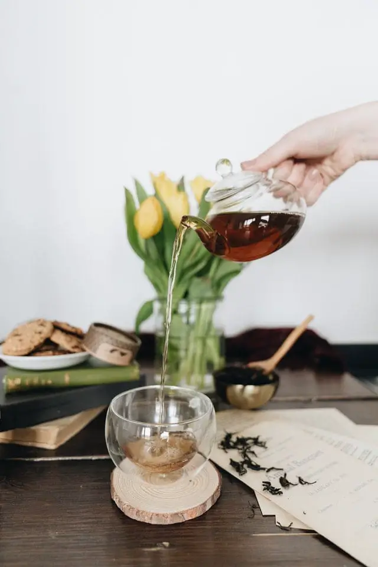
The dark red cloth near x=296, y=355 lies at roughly 97 cm from the camera.
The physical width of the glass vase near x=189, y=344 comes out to 9 cm.
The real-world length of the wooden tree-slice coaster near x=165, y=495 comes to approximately 10 cm.
